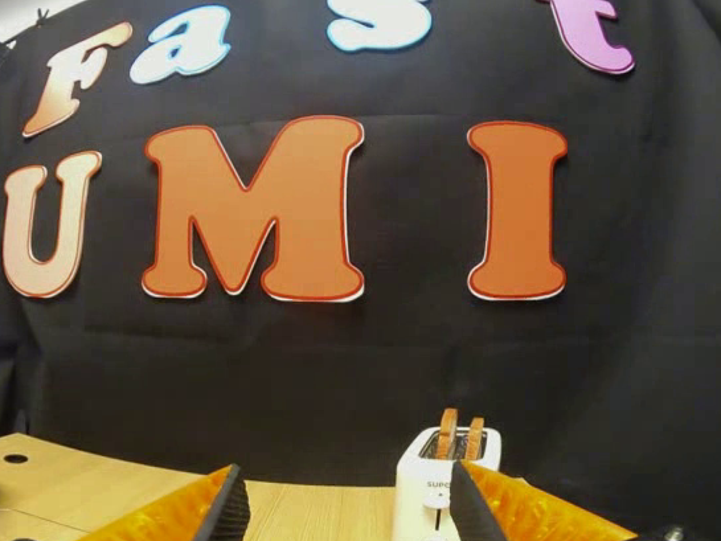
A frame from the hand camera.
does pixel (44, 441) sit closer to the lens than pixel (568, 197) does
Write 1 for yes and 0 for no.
0

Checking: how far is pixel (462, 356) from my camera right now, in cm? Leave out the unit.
61.6

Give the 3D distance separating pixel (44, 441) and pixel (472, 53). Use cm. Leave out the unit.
129.3

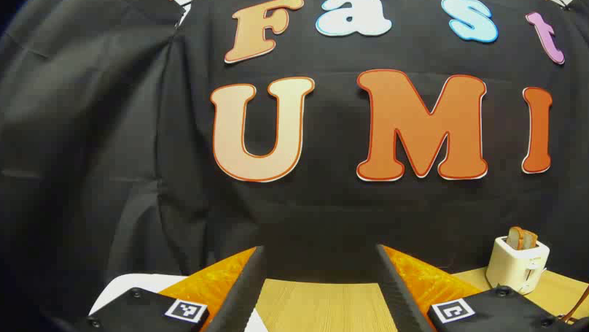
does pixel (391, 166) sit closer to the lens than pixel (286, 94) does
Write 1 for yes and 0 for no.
1

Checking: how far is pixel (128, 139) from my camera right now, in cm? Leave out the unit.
72.3

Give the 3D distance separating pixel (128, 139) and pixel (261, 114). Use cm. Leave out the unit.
54.8

